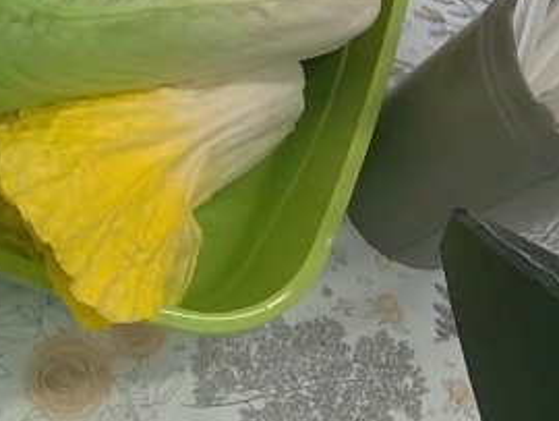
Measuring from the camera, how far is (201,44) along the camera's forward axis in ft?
1.026

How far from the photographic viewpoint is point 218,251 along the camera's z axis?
0.419 m

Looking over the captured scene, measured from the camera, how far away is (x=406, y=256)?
462mm

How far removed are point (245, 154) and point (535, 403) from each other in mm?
270

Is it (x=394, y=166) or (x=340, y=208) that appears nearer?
(x=340, y=208)

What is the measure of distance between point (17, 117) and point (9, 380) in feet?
0.424

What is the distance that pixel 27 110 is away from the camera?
0.305 metres

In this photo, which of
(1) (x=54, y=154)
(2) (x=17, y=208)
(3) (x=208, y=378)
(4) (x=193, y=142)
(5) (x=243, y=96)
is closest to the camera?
(2) (x=17, y=208)

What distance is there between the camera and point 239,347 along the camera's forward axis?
416mm

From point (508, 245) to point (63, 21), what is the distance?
0.196 metres

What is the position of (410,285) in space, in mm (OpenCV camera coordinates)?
(73, 41, 470)

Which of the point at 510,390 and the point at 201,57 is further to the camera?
the point at 201,57

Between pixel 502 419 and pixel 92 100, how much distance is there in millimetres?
222

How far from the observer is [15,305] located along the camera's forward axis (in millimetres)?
377

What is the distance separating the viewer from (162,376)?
39.6cm

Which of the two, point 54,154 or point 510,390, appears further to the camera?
point 54,154

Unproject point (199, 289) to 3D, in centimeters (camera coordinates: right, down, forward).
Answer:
(-4.0, 3.8, 40.6)

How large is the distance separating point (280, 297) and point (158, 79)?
0.103 metres

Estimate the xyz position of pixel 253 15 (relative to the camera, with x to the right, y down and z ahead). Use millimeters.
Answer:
(-10, -77, 316)

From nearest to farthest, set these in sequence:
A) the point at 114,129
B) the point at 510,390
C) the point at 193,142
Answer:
the point at 510,390 < the point at 114,129 < the point at 193,142

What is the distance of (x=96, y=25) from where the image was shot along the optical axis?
0.920 feet

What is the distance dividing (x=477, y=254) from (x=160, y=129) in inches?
7.81

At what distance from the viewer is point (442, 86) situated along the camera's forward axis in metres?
0.382
